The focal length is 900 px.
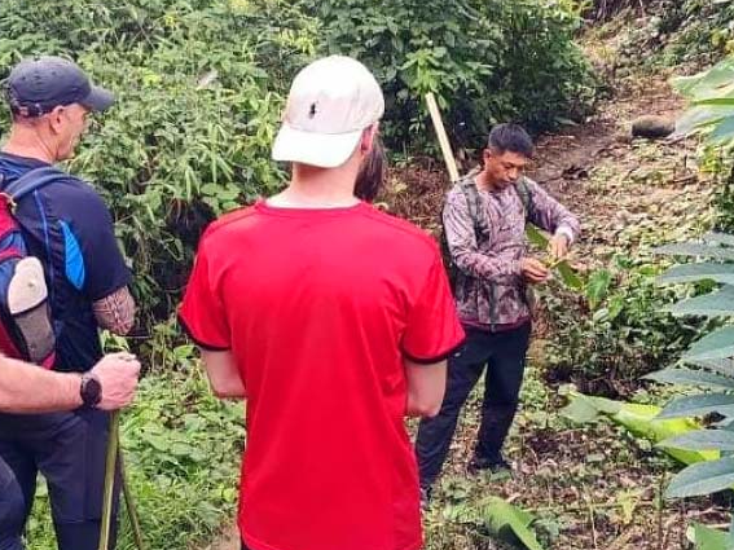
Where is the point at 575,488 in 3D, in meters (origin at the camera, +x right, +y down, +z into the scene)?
(1.00, 1.02, 4.41)

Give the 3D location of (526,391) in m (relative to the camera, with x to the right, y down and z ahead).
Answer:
(0.93, 0.68, 5.33)

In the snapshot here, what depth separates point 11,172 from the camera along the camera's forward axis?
2.68 meters

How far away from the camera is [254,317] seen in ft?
6.50

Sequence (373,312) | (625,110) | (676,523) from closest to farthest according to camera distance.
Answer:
(373,312)
(676,523)
(625,110)

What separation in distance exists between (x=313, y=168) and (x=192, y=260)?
444 centimetres

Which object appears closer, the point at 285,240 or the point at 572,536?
the point at 285,240

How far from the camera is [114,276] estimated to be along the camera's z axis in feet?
8.94

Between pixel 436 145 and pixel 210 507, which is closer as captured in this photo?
pixel 210 507

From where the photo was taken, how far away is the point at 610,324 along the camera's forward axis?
5509 millimetres

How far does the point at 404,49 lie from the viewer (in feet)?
26.8

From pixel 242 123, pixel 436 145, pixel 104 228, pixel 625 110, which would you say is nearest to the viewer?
pixel 104 228

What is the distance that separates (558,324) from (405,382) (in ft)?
12.8

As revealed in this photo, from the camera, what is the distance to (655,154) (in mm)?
8741

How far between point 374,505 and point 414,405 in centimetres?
25

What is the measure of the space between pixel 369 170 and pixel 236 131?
4.51 m

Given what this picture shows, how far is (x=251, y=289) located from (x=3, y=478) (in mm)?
902

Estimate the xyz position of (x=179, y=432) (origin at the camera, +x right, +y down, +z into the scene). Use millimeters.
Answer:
(-1016, 852, 4899)

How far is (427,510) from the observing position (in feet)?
13.7

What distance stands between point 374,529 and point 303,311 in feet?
1.80

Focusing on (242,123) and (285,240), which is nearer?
(285,240)

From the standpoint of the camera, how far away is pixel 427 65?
313 inches

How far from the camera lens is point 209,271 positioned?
206cm
